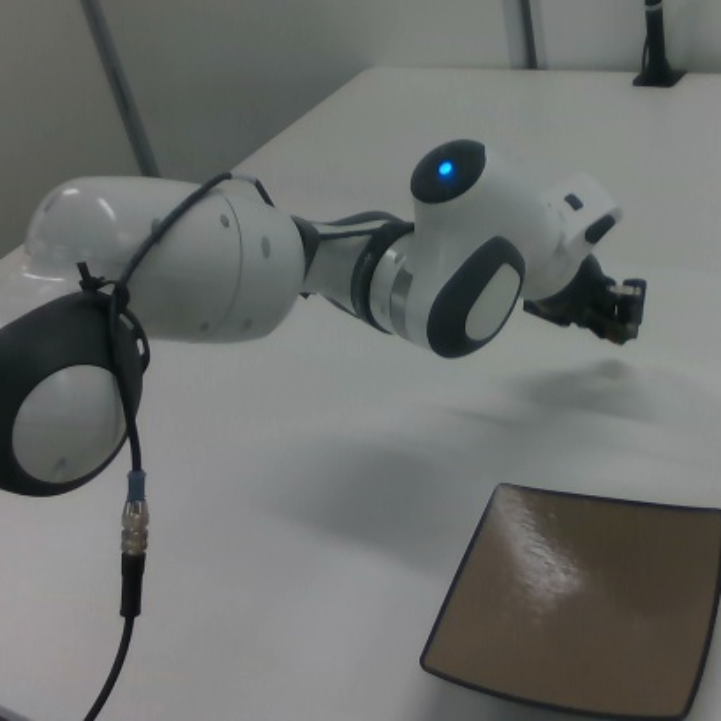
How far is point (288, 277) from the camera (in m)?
0.732
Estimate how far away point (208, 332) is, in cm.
72.0
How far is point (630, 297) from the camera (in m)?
1.049
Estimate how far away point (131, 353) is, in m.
0.624
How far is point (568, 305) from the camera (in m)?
1.023
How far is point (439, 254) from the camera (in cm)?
87.6
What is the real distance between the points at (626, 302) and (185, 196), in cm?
50.8
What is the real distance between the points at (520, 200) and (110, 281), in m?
0.375
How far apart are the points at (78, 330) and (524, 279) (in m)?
0.463
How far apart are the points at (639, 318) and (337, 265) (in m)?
0.326
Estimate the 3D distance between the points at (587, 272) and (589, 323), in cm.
12.9
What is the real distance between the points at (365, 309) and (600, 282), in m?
0.241
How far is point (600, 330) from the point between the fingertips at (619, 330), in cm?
2.1
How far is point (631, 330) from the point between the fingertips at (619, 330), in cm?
2.7
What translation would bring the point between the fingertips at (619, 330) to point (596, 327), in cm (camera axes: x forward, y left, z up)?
-1.0, 2.6, 0.4
